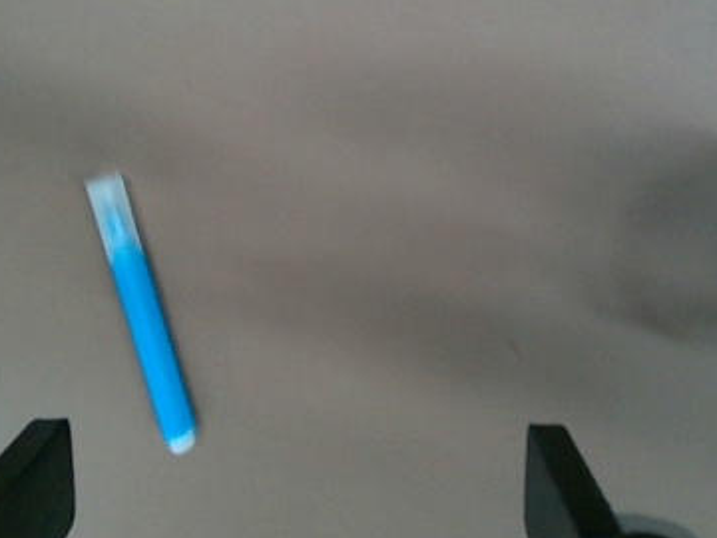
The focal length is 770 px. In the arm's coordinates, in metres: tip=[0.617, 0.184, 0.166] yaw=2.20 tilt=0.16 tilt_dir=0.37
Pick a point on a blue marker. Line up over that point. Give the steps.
Blue marker: pixel (108, 198)
Spot straight below the gripper: (346, 195)
Offset right in the image: about -0.102 m
Offset up in the image: about 0.000 m
Image right, in the arm's axes = (cos(yaw), sin(yaw)) = (cos(2.20), sin(2.20)) = (-0.589, 0.808)
Image up, in the arm's axes = (-sin(yaw), cos(yaw)) = (-0.808, -0.589)
Move = offset right * image right + offset up * image up = -0.102 * (-0.589, 0.808) + 0.000 * (-0.808, -0.589) = (0.060, -0.082) m
New position = tip + move = (0.617, 0.184) + (0.060, -0.082) = (0.677, 0.102) m
Distance to move = sqrt(0.060^2 + (-0.082)^2) = 0.102 m
Lined up already (within 0.02 m)? 0.102 >= 0.02, so no
